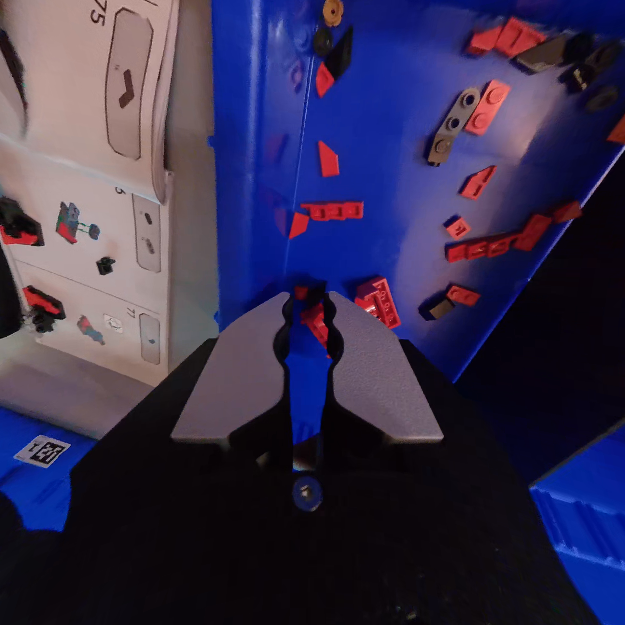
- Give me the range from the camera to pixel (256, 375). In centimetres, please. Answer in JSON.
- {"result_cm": 8.0}
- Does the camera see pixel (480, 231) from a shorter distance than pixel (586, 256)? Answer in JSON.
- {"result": false}
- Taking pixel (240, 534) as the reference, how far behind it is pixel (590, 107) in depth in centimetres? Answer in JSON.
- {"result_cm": 5.5}
